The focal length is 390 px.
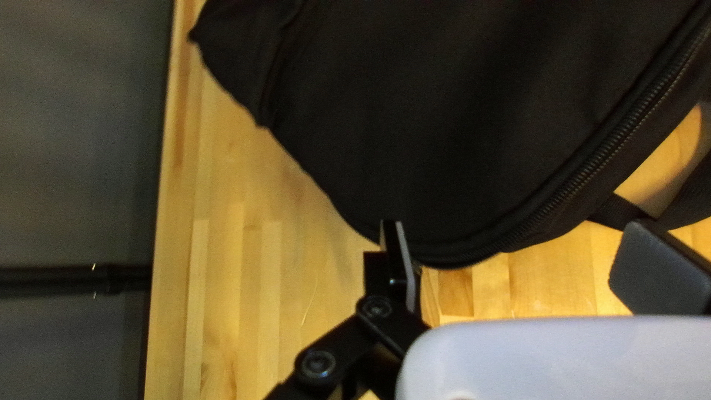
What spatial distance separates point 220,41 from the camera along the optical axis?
1.000 feet

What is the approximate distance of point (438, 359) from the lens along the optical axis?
74 millimetres

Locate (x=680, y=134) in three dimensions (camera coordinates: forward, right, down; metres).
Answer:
(0.264, 0.220, -0.049)

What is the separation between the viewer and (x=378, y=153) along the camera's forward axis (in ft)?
0.866

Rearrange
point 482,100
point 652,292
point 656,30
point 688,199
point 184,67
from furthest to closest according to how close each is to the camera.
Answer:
point 184,67
point 688,199
point 482,100
point 656,30
point 652,292

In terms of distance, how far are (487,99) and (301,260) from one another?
24.6cm

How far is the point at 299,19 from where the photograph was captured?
0.285 meters

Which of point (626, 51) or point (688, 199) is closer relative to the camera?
point (626, 51)

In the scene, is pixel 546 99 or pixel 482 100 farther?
pixel 482 100

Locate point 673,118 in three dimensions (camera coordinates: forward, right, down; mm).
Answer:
(194, 159, -44)

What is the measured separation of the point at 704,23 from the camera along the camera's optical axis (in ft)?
0.565

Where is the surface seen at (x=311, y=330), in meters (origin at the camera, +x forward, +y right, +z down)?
(0.382, -0.040, 0.121)

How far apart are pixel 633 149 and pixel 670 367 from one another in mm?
161

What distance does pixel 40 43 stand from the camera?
564 millimetres

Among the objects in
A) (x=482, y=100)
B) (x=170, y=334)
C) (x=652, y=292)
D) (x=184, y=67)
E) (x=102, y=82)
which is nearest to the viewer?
(x=652, y=292)

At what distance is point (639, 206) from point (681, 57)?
125 mm

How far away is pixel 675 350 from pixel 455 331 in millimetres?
41

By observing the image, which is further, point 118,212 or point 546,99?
point 118,212

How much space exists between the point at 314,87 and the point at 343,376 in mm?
235

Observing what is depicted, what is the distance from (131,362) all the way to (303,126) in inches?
21.88

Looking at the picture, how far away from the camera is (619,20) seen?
0.628ft

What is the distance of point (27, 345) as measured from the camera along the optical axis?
521mm

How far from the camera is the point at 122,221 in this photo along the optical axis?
0.645 metres
